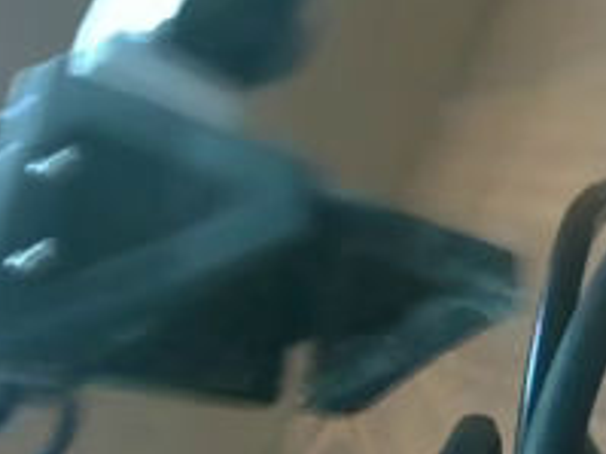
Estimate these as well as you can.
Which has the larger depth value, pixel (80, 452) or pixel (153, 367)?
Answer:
Pixel (80, 452).
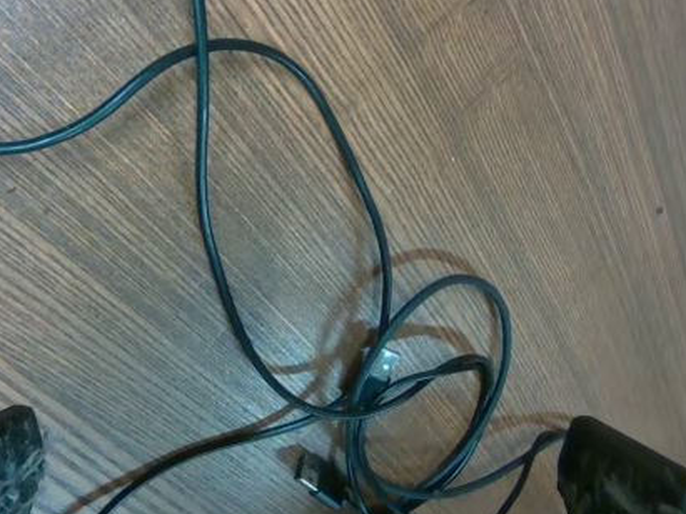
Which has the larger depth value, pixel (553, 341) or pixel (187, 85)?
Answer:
Pixel (553, 341).
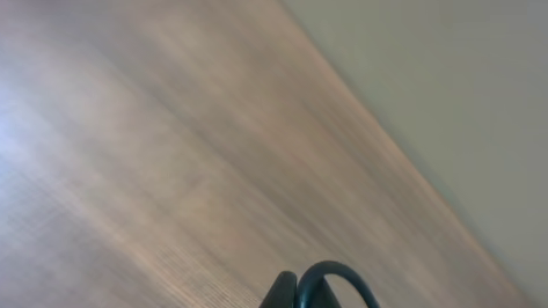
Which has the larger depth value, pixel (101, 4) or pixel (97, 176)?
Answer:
Pixel (101, 4).
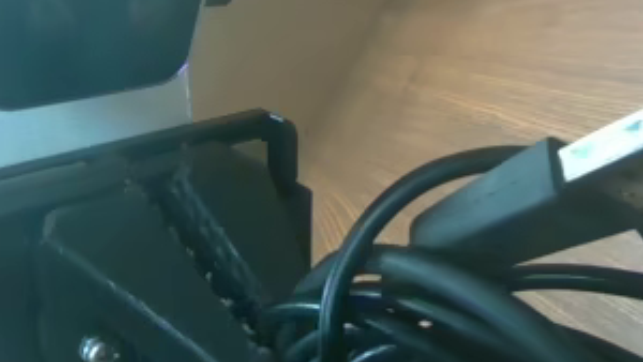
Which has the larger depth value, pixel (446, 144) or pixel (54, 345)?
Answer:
Pixel (446, 144).
